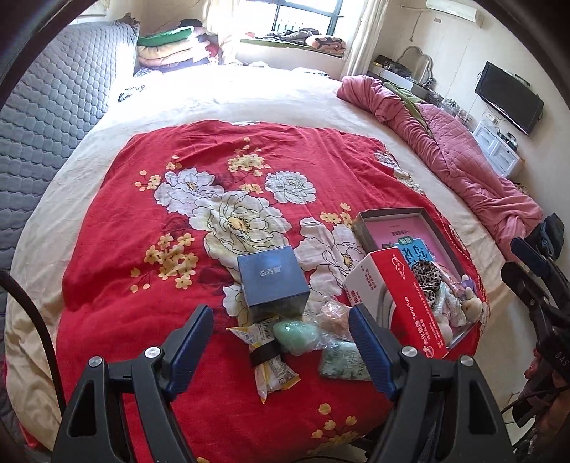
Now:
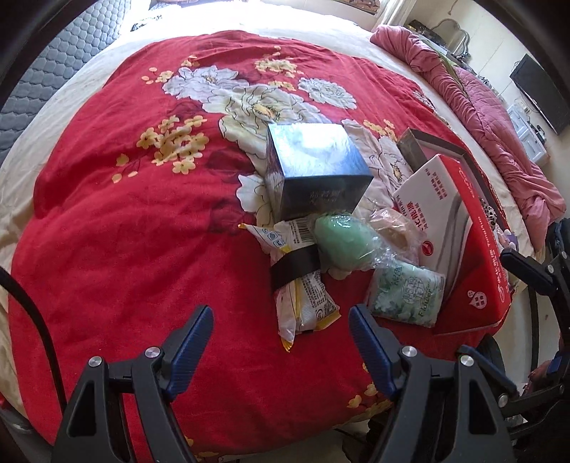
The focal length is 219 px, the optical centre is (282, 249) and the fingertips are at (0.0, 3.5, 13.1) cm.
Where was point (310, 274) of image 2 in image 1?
[272, 358]
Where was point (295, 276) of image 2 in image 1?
[263, 360]
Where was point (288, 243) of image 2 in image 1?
[258, 340]
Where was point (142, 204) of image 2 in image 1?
[159, 314]
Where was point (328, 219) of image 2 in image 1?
[281, 326]
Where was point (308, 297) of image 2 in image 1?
[272, 372]
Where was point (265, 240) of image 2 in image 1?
[243, 339]
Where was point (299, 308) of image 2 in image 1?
[268, 378]
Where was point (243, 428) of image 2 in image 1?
[241, 452]
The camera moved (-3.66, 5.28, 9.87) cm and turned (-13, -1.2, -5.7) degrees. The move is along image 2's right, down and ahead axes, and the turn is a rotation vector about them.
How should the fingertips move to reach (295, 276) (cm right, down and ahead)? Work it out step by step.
Match in image 1: (263, 360)
Lens distortion: too large to triangulate
Estimated depth ≈ 15.4 cm
Right of the camera = (x - centre x) · depth / focal length = (295 - 282) · 15.4 / 219 = 0.9 cm
Down from the camera = (y - centre y) · depth / focal length = (276 - 249) · 15.4 / 219 = 1.9 cm
From the fingertips = (right, down, depth) - fingertips = (0.9, 1.9, 15.4) - (0.0, 3.5, 13.1) = (0.9, -1.6, 2.3) cm
Is that point where the fingertips would close? no
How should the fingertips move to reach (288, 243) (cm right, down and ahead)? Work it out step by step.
Match in image 1: (258, 340)
Lens distortion: too large to triangulate
Estimated depth ≈ 16.5 cm
Right of the camera = (x - centre x) · depth / focal length = (288 - 282) · 16.5 / 219 = 0.5 cm
Down from the camera = (y - centre y) · depth / focal length = (243 - 249) · 16.5 / 219 = -0.5 cm
From the fingertips = (right, down, depth) - fingertips = (0.5, -0.5, 16.5) - (0.0, 3.5, 13.1) = (0.5, -4.0, 3.4) cm
Is that point where the fingertips would close? no
